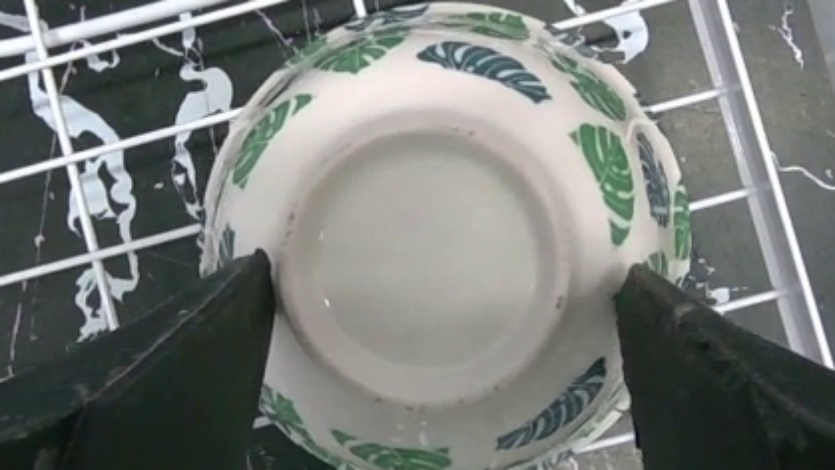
**Question:** Depth to the leaf-patterned bowl at (451, 184), please. Tell me briefly.
**Answer:** Looks like 128 millimetres.

**Question:** Do you know how wide the leaf-patterned bowl at (451, 184) is? Tell me briefly.
**Answer:** Close to 79 millimetres.

